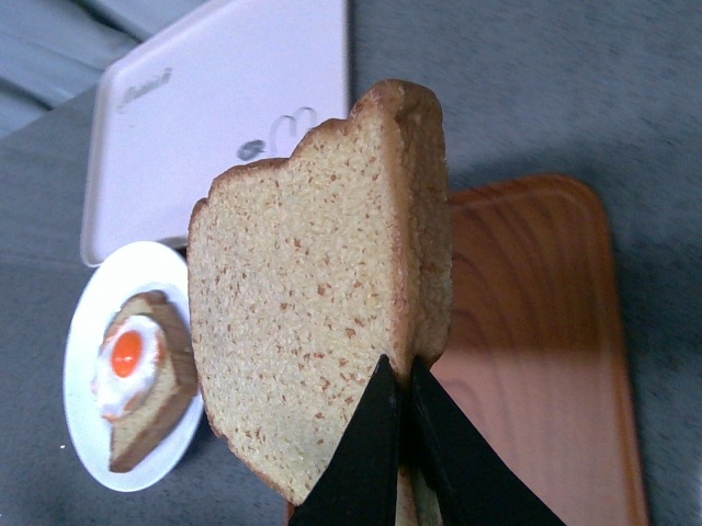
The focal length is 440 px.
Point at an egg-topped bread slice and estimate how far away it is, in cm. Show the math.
Pixel: (145, 384)
Edges: (127, 300), (159, 442)
Apparent size = √((159 − 127)² + (442 − 300)²) = 146 px
Actual size ≈ 12.4 cm
Distance = focal length × actual size ÷ apparent size = 440 × 12.4 ÷ 146 = 37.4 cm
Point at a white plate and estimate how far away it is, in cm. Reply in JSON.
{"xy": [145, 265], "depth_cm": 40.8}
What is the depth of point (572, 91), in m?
0.255
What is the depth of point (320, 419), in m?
0.117
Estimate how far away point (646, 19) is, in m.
0.240
